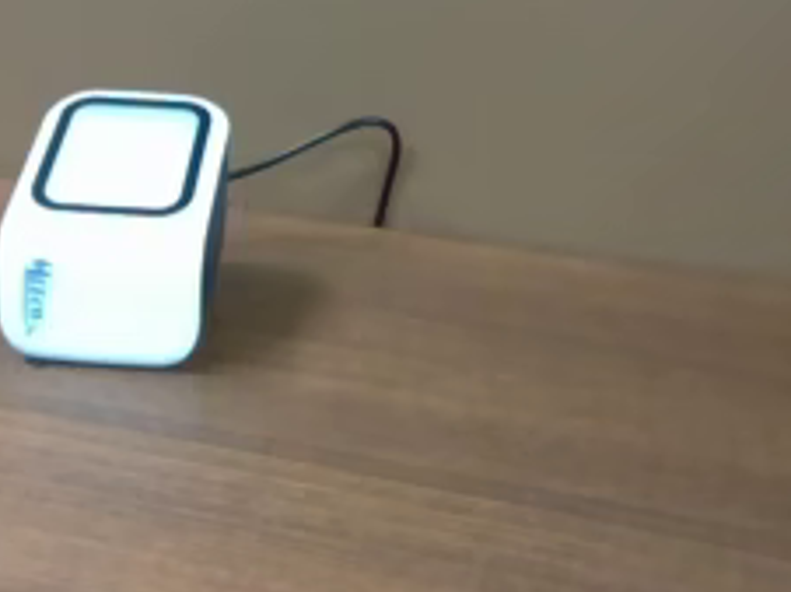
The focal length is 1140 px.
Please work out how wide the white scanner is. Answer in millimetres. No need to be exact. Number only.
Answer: 92
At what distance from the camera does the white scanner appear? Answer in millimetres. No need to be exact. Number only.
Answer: 482
